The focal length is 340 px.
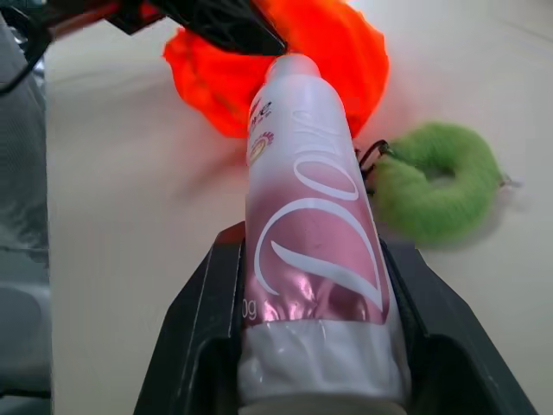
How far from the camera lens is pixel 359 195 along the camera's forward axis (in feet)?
0.255

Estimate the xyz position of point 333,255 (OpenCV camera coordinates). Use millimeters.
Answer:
(11, 9, 61)

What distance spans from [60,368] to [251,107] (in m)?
0.127

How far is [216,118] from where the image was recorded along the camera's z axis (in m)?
0.186

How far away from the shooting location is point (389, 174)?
16.8 cm

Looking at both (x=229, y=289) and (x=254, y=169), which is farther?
(x=254, y=169)

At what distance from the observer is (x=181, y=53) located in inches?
6.80

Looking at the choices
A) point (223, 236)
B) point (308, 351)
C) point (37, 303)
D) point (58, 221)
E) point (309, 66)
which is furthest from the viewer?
point (37, 303)

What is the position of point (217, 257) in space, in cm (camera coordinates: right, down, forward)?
(-1.1, 1.0, 7.1)

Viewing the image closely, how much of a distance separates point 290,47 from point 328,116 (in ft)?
0.231

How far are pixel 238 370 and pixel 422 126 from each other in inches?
6.69

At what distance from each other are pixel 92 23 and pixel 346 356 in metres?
0.183

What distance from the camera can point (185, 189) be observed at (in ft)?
0.628

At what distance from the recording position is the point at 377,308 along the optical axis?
59mm

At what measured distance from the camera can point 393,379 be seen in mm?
56

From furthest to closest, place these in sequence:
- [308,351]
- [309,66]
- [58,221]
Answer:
1. [58,221]
2. [309,66]
3. [308,351]

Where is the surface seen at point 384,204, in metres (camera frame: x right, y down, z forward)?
(0.053, -0.001, 0.163)

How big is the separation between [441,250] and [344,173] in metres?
0.091

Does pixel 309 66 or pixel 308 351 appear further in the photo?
pixel 309 66

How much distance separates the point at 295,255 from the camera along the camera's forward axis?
62 millimetres

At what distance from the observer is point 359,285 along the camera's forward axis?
0.060 metres

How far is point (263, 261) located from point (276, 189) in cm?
1.7

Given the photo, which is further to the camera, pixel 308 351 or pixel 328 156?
pixel 328 156
